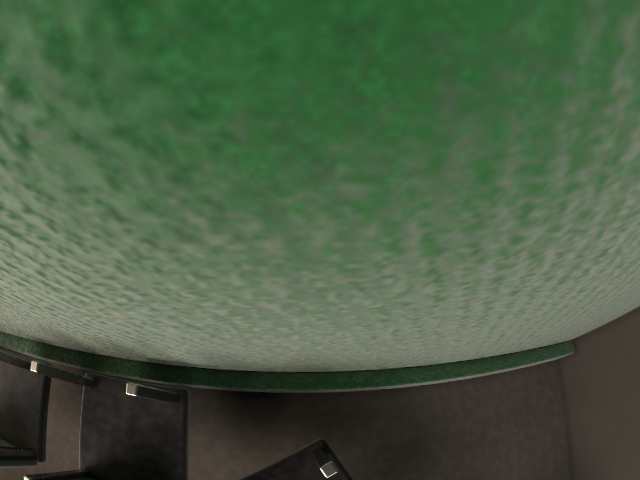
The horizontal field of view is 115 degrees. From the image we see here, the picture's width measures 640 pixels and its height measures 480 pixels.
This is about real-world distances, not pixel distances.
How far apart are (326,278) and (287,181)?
0.195 m

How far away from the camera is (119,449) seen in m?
0.787

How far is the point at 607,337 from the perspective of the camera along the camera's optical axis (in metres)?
1.122

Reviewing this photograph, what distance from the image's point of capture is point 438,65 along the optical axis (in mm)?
160

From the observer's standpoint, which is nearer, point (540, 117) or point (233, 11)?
point (233, 11)

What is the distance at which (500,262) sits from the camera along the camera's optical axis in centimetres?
39.7

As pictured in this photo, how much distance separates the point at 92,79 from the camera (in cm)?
15.0

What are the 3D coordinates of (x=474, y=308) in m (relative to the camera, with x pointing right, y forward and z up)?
(0.309, 0.577, -0.137)

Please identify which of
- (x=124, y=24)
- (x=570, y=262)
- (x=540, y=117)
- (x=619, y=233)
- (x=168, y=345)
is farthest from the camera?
(x=168, y=345)

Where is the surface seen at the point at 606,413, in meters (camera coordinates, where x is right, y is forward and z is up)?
(1.491, 1.002, -0.903)

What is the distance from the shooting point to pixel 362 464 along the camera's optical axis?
47.02 inches

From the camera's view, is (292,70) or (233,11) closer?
(233,11)

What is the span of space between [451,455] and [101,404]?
154.3 centimetres

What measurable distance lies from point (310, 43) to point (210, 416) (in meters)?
1.522

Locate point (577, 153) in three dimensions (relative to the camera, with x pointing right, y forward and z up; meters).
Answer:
(0.229, 0.212, 0.077)

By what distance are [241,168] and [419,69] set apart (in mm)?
146

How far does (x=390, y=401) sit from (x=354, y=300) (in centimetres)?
113.0

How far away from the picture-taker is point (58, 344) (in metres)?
1.105

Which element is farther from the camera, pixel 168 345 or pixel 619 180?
pixel 168 345

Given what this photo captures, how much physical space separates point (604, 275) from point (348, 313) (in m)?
0.567

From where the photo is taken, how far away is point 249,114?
0.192 meters

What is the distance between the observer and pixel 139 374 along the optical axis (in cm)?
115.5

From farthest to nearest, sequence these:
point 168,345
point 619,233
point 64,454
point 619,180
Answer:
point 64,454, point 168,345, point 619,233, point 619,180
